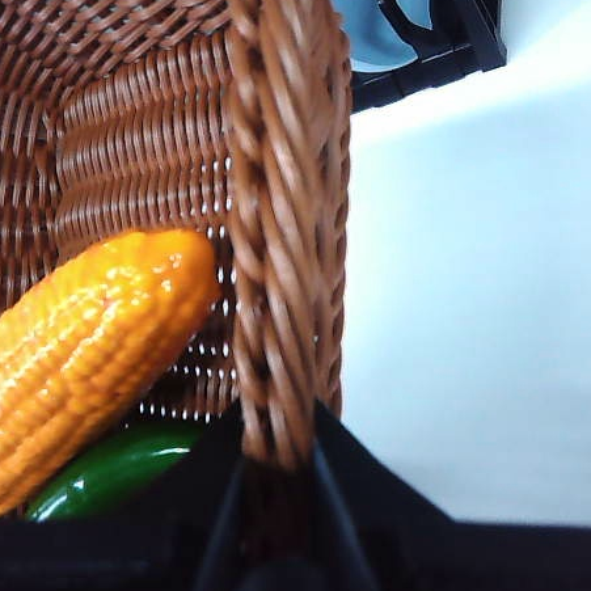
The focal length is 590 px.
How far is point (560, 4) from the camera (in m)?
0.401
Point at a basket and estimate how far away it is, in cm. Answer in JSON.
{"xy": [5, 152], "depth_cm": 23.9}
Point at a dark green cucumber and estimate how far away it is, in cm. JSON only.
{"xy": [110, 469], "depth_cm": 16.0}
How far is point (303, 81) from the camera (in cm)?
10.5
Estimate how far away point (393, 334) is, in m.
0.369
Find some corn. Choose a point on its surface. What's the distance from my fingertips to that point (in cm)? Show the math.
Where the fingertips would meet: at (276, 407), depth ≈ 13.4 cm
Corn: at (63, 366), depth ≈ 15.3 cm
Forward = object depth − fingertip depth = 15.3 − 13.4 = 1.9 cm
Right of the fingertips ≈ -5.5 cm
Down from the fingertips ≈ -0.7 cm
Straight-line distance = √(forward² + right² + down²) = √(1.9² + (-5.5)² + (-0.7)²) = 5.9 cm
